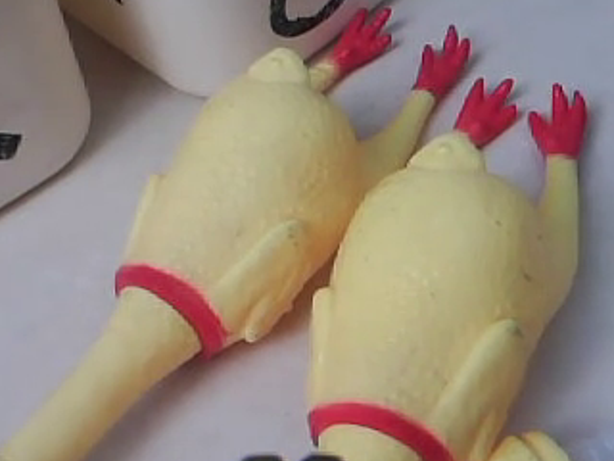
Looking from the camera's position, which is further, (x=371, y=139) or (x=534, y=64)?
(x=534, y=64)

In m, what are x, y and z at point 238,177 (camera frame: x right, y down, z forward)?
(-0.027, -0.021, 0.379)

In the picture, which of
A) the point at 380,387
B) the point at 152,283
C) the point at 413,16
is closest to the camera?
the point at 380,387

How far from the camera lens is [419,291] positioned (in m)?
0.328

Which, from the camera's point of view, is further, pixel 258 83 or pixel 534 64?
pixel 534 64

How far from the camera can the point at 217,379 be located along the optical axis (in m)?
0.399

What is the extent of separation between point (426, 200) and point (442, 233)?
0.049 feet

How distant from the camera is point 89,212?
469 mm

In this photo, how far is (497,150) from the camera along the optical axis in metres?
0.462

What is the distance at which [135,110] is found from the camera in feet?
1.675

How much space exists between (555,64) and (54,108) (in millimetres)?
254

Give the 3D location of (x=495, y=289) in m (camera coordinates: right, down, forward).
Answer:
(0.066, 0.021, 0.331)

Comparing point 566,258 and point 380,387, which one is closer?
point 380,387

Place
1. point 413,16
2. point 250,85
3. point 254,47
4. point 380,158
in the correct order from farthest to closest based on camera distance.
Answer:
point 413,16 > point 254,47 > point 380,158 > point 250,85

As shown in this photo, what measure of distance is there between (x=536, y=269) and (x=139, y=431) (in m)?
0.173

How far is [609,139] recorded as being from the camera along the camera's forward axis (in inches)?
18.07

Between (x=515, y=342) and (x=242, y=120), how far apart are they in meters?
0.143

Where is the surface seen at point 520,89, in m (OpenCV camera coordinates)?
(0.109, -0.071, 0.487)

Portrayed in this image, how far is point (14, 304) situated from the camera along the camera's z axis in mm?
437

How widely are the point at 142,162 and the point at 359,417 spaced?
0.223m

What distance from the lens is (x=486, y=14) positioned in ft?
1.725

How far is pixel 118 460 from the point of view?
1.249ft
